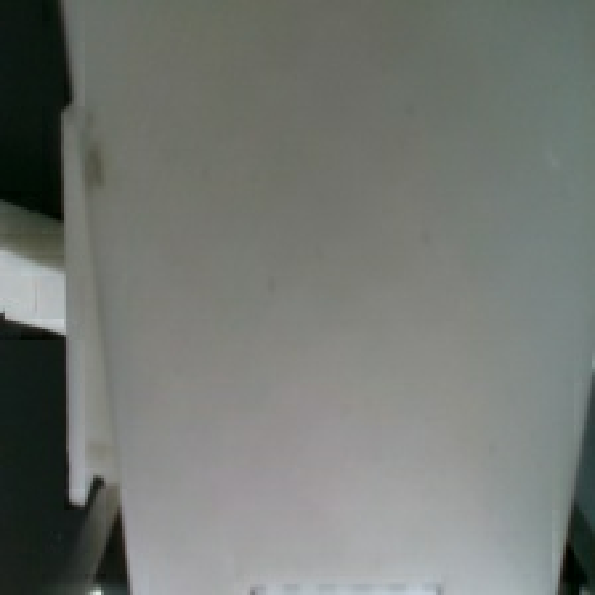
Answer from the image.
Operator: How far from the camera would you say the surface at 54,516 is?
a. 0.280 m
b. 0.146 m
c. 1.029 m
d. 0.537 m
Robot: a.
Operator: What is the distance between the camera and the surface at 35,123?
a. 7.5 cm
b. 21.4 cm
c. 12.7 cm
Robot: b.
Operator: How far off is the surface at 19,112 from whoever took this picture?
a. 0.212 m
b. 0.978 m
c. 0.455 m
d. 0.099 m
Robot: a.
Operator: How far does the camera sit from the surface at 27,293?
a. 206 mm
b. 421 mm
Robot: a.
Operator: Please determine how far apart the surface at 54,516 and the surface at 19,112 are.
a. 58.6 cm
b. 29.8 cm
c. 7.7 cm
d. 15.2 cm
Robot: d.
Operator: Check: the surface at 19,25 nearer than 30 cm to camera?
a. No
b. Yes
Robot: b.
